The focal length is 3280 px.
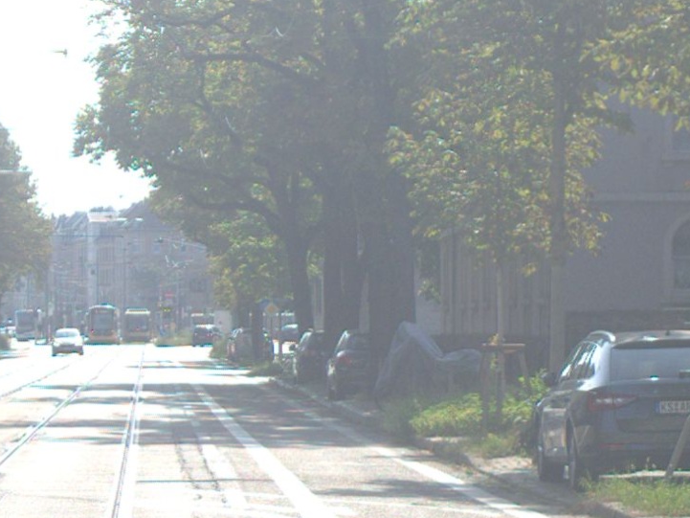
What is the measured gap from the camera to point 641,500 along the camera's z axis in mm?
27053

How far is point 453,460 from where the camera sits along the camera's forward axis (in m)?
41.7

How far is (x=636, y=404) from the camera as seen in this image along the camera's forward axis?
96.6ft

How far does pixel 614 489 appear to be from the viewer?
29.8 meters

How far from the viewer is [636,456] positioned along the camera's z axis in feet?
96.2

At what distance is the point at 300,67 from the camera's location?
63.0 meters

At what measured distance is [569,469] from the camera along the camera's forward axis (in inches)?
1258

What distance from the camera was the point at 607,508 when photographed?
27.1m

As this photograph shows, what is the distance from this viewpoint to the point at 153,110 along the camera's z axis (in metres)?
79.7
